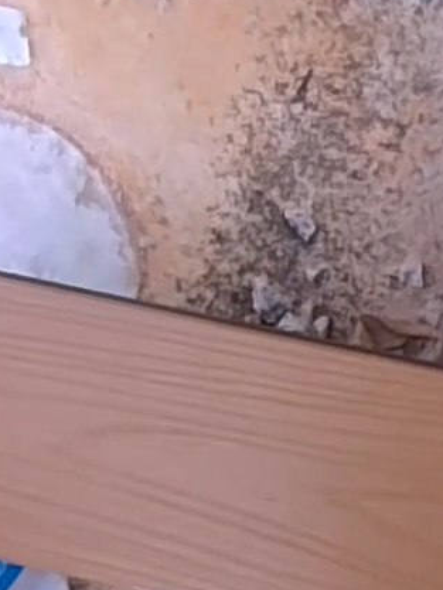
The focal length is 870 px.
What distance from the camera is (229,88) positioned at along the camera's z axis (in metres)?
0.55

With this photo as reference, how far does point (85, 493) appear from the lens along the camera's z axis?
46.2cm

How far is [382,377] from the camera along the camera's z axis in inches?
16.45

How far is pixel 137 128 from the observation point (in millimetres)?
561

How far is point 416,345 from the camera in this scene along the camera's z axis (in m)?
0.54

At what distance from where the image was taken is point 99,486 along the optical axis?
45.9cm

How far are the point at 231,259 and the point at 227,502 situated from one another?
0.17 metres

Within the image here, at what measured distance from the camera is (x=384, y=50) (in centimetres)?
52.3

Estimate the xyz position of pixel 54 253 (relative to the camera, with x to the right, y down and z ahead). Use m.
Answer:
(-0.108, -0.028, 0.586)

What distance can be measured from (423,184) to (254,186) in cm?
10.8

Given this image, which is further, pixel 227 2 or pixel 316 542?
pixel 227 2

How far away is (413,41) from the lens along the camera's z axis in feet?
1.70

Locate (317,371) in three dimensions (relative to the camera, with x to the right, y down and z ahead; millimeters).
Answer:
(46, 36, 417)

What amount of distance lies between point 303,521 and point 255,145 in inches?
9.30

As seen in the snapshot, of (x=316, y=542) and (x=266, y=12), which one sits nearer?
(x=316, y=542)

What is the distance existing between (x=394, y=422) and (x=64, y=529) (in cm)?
18.2

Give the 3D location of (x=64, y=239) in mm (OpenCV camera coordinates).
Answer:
(-101, -37, 582)

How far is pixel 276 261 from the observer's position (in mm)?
556

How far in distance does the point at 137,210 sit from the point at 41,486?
0.18 meters

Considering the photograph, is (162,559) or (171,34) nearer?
(162,559)
